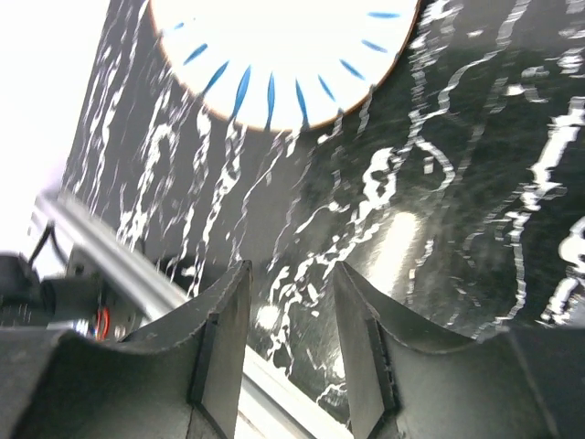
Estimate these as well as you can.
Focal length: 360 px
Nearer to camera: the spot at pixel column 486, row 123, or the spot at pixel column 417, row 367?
spot at pixel column 417, row 367
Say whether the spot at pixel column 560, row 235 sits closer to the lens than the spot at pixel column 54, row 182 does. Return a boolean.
True
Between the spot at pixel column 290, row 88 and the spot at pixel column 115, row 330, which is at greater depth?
spot at pixel column 115, row 330
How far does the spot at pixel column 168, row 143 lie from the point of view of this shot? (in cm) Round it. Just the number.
42
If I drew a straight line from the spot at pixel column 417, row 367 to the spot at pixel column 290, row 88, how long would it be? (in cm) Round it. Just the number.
26
